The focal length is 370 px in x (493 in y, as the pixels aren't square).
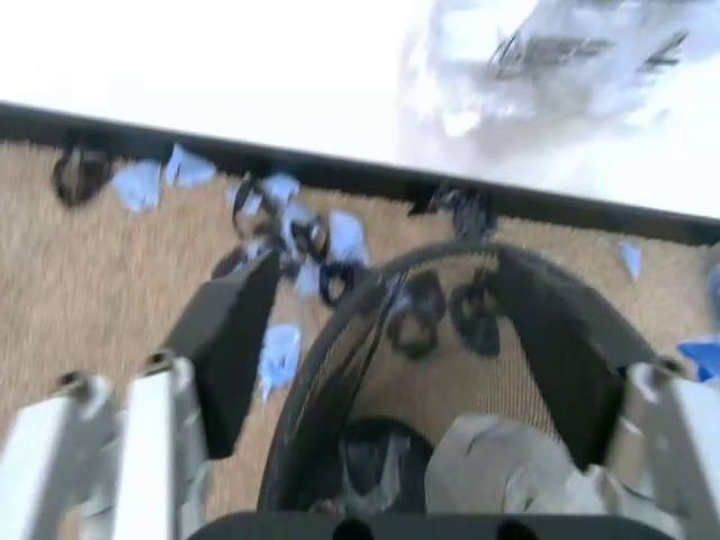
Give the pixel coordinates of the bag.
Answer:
(495,466)

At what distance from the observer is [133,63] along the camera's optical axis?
0.383 metres

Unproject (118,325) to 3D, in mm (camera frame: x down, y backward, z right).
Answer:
(44, -406, -264)

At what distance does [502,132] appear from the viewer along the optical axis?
1.523 ft

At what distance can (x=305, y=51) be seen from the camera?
0.376 meters

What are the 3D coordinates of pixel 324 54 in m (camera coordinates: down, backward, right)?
(-0.170, -0.379, -0.033)

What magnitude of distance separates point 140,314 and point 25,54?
22.7 centimetres

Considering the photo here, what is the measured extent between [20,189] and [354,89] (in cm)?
40.7

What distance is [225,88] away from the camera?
16.01 inches

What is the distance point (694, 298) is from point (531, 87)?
0.518 m

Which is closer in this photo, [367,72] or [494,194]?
[367,72]

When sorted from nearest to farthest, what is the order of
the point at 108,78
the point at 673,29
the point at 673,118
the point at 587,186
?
the point at 673,29 < the point at 108,78 < the point at 673,118 < the point at 587,186

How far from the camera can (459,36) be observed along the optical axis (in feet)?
0.938

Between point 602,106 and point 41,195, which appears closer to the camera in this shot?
point 602,106

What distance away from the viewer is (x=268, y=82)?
40.1cm

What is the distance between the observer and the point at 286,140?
0.461 meters

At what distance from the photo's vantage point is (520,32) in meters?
0.289

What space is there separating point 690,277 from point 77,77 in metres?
0.913
